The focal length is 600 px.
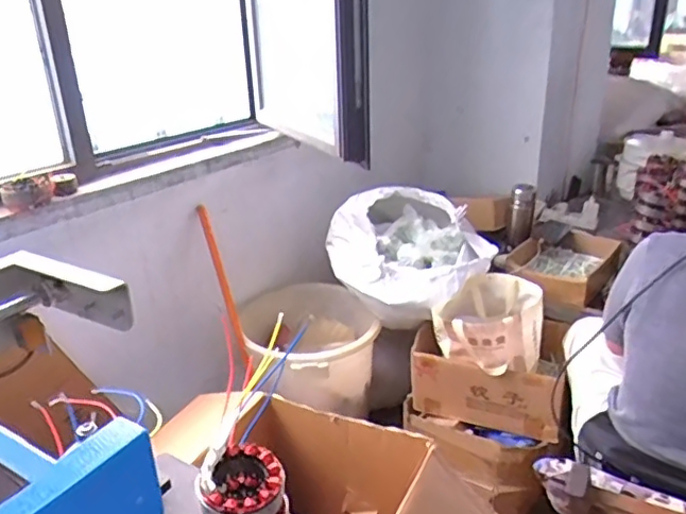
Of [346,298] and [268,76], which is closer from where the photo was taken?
[268,76]

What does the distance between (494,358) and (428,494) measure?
41.4 cm

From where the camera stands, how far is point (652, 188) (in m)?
1.503

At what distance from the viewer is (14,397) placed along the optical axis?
1.261 meters

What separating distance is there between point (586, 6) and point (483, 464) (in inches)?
63.10

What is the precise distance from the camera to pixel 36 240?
1.214 m

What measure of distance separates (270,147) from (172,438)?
814mm

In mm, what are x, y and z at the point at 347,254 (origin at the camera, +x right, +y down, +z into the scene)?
(13, -7, 1604)

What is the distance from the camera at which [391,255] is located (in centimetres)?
162.4

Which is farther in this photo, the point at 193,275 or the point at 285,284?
the point at 285,284

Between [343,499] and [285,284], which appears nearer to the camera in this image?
[343,499]

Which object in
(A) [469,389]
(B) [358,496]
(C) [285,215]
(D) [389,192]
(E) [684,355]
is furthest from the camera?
(C) [285,215]

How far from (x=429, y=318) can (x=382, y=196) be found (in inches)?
13.81

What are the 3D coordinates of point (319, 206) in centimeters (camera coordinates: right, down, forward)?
(-7.6, -16.0, 189.5)

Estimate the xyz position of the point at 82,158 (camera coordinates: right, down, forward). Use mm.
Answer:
(-594, -224, 1365)

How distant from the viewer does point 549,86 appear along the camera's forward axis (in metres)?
2.138

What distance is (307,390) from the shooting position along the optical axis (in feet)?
5.086

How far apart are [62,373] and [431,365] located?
2.791 feet

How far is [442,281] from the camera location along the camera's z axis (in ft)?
4.898

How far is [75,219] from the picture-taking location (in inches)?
50.76

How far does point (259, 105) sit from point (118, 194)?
1.739 ft

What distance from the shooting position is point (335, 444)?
1269 millimetres

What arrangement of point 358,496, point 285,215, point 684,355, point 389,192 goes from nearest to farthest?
point 684,355 → point 358,496 → point 389,192 → point 285,215
